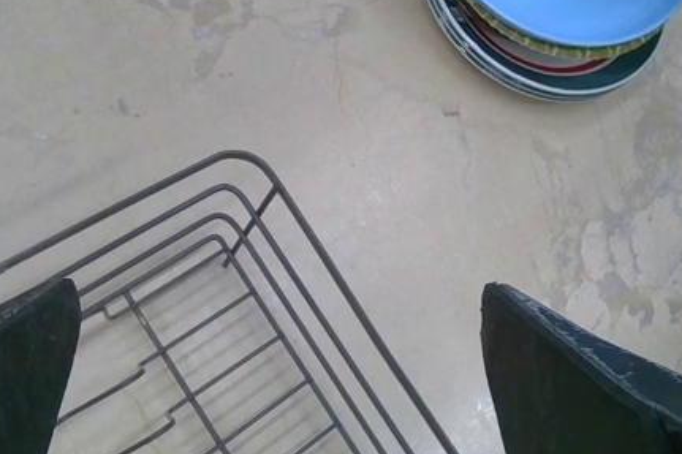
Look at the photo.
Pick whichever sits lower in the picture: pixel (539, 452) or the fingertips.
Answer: pixel (539, 452)
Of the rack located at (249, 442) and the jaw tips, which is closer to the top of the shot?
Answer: the jaw tips
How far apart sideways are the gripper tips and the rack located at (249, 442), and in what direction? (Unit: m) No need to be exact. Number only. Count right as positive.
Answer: -0.03
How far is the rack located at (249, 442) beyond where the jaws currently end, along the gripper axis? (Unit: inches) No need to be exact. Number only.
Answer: 3
